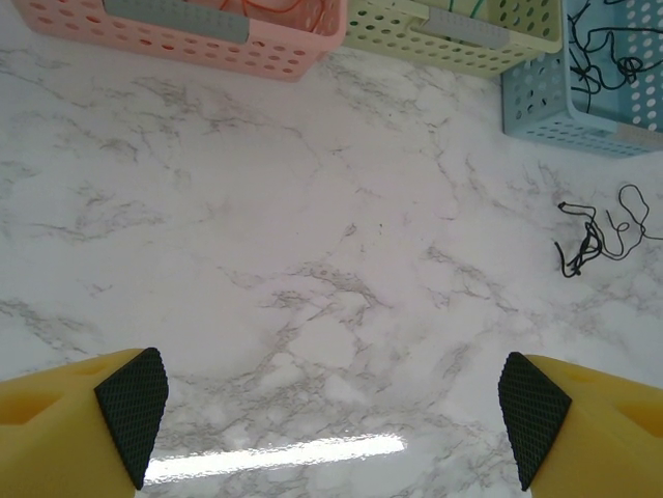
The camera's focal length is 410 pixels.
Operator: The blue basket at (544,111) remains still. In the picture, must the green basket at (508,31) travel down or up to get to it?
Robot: down
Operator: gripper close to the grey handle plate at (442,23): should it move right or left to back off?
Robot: left
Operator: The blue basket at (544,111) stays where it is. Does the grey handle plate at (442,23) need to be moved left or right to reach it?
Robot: right
